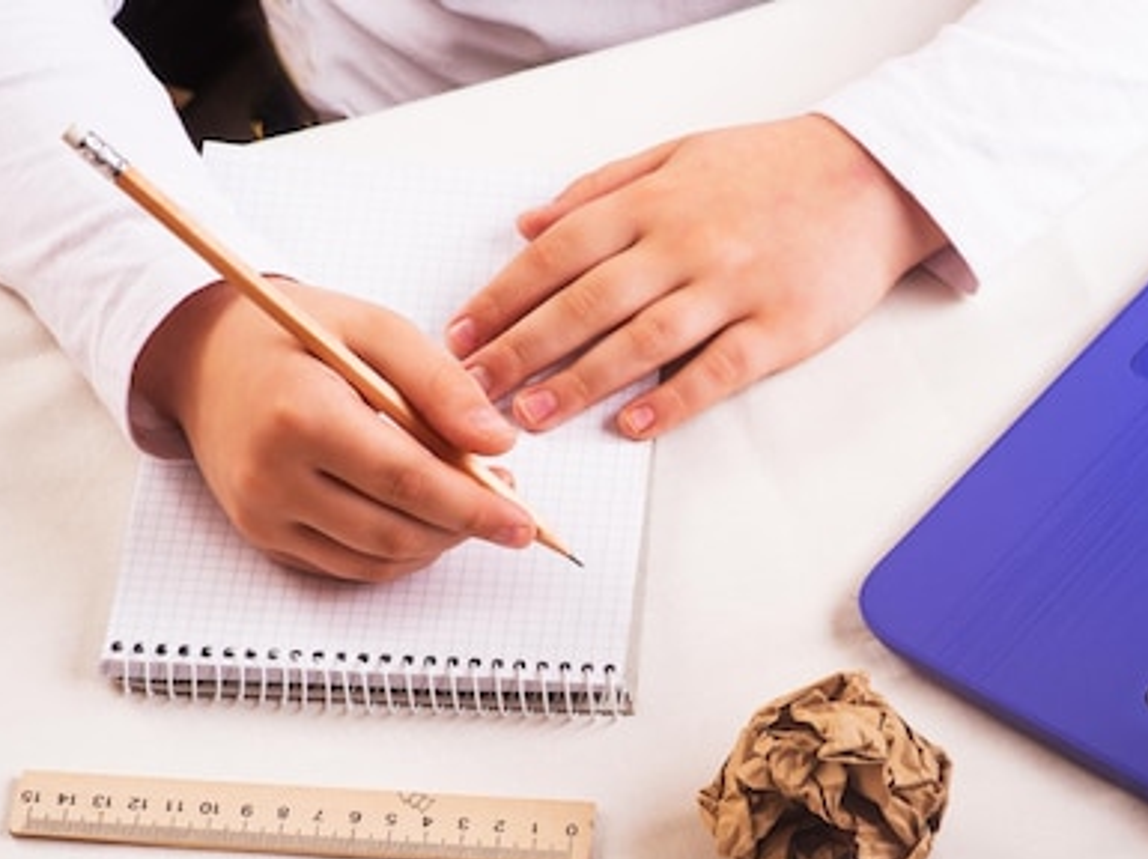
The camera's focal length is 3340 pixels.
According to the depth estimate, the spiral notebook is 0.95 m from the camera.
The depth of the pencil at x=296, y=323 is 0.91 m.
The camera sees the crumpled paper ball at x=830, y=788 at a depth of 0.89 m.
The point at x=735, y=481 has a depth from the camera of 0.99 m.
